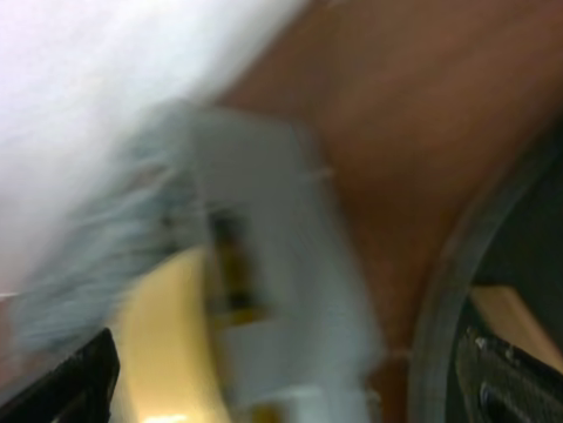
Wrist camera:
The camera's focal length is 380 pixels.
Q1. please estimate depth for pixel [192, 98]
[A] 59.1 centimetres
[B] 34.8 centimetres
A1. [B] 34.8 centimetres

Q2. How far is pixel [501, 41] away from pixel [435, 114]?
[A] 6.7 centimetres
[B] 4.4 centimetres
[C] 10.0 centimetres
[D] 2.9 centimetres
A2. [B] 4.4 centimetres

Q3. How far do you reckon pixel [211, 248] is from pixel [41, 300]?
[A] 25.5 centimetres
[B] 15.6 centimetres
[C] 9.6 centimetres
[D] 41.6 centimetres
A3. [D] 41.6 centimetres

Q4. Of pixel [211, 248] and pixel [41, 300], which lies nearer to the camera?
[A] pixel [211, 248]
[B] pixel [41, 300]
A4. [A] pixel [211, 248]

Q5. Report the point-to-point distance between pixel [527, 42] and pixel [192, 98].
[A] 26.3 centimetres
[B] 51.5 centimetres
A5. [A] 26.3 centimetres

Q6. Is pixel [435, 114] nearer the camera than pixel [527, 42], or is it the reverse?
[A] pixel [527, 42]
[B] pixel [435, 114]
A6. [A] pixel [527, 42]

Q7. What's the depth of pixel [501, 41] in this frame?
[A] 10.1 centimetres
[B] 18.1 centimetres
A7. [B] 18.1 centimetres

Q8. What's the range from the camera to pixel [412, 212]?
[A] 21.1 centimetres
[B] 66.3 centimetres
[C] 37.4 centimetres
[D] 117.5 centimetres
A8. [A] 21.1 centimetres

